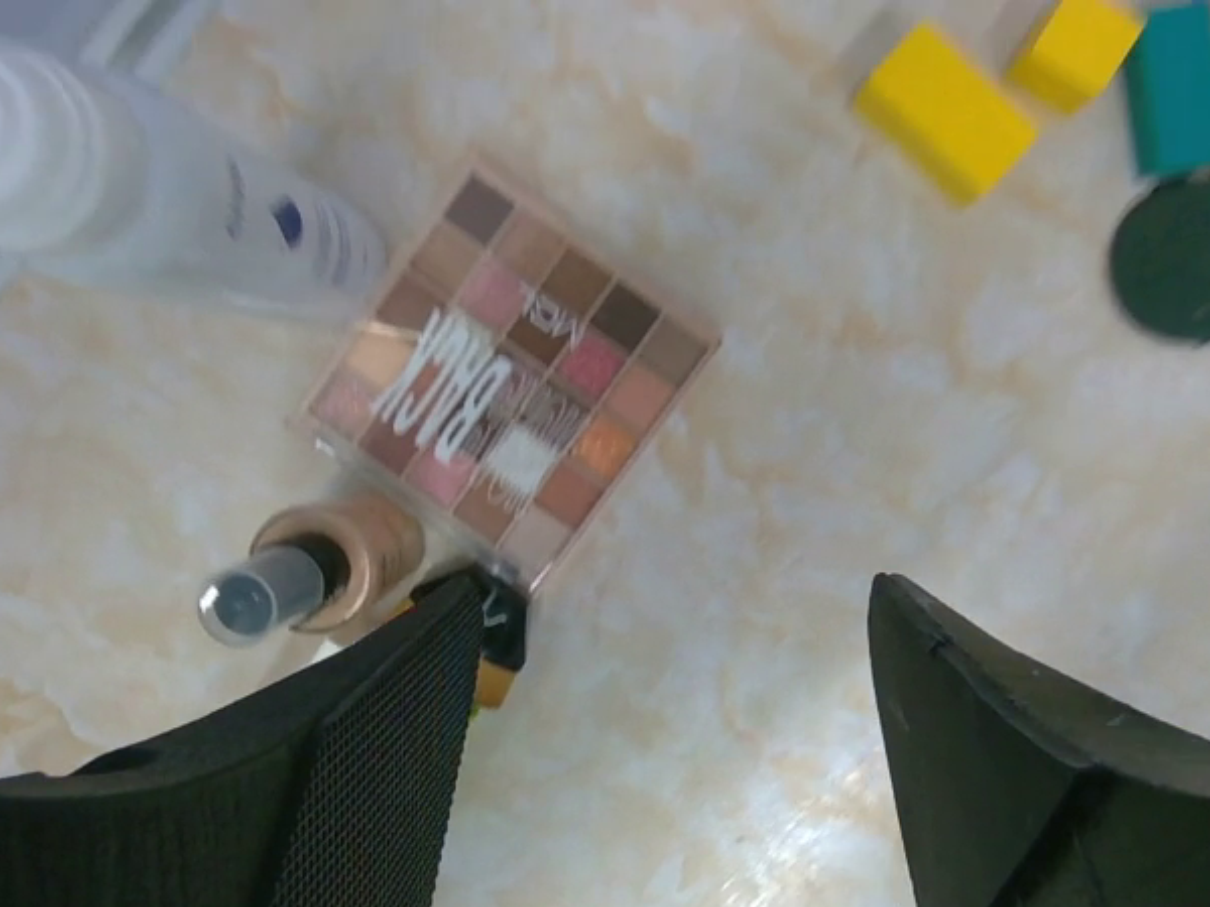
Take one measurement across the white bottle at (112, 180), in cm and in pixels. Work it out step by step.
Physical size ≈ 3.9 cm
Edge pixels: (81, 283), (141, 85)
Size in pixels = √((141 - 81)² + (283 - 85)²) = 207 px
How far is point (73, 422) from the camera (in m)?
0.291
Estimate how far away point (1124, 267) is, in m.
0.284
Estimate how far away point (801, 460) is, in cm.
29.4
